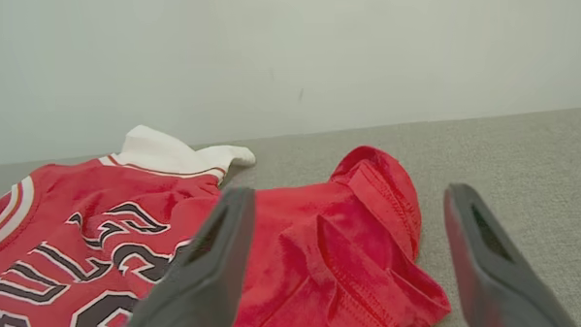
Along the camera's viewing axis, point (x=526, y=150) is 37.4 cm out.
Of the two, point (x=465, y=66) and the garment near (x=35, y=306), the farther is point (x=465, y=66).
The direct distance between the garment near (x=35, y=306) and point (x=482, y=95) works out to 53.3 cm.
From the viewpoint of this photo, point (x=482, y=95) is 60.1 cm away.
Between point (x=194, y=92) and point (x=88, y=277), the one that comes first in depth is point (x=88, y=277).
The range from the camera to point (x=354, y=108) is 65.1 cm.
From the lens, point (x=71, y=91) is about 74.0 cm away.
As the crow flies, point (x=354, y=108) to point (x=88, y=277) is 42.1 cm.
